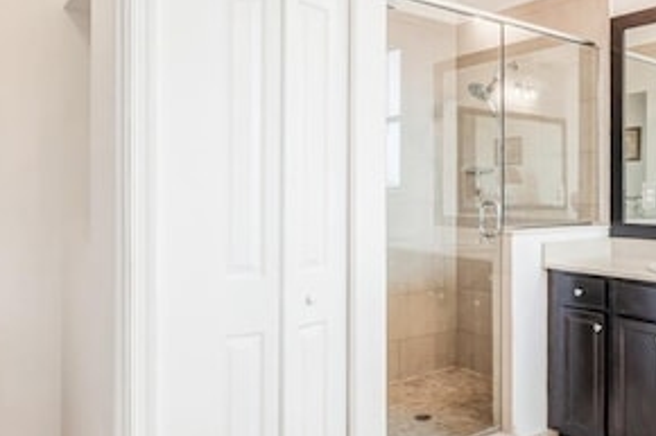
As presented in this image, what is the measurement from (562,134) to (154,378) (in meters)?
2.50

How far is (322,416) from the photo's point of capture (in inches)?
89.6

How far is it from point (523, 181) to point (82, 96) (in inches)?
82.1

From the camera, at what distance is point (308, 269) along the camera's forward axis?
222cm

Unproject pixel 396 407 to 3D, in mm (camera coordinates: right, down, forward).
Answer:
(352, 897, 3016)

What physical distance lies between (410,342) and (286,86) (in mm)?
1581

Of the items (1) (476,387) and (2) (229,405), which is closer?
(2) (229,405)

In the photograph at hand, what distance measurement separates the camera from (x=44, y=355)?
303cm

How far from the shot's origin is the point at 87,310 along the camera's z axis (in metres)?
2.58

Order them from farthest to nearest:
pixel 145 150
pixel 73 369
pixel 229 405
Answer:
pixel 73 369, pixel 229 405, pixel 145 150

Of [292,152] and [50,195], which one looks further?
[50,195]

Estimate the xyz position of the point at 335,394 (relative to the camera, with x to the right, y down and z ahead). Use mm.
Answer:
(52, 623, 2307)

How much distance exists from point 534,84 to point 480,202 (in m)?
0.75

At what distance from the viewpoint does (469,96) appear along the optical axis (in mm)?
3242

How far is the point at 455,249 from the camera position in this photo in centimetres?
320

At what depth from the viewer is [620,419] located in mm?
2544

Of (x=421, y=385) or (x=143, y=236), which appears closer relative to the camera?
(x=143, y=236)

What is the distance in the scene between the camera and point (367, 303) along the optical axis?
2346 millimetres

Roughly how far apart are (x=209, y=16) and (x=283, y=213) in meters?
0.69

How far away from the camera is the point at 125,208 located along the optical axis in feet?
5.42

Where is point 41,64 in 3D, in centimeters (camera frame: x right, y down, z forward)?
(-117, -67, 296)

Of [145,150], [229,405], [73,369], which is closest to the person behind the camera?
[145,150]

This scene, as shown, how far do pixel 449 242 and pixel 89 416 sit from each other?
5.60 feet
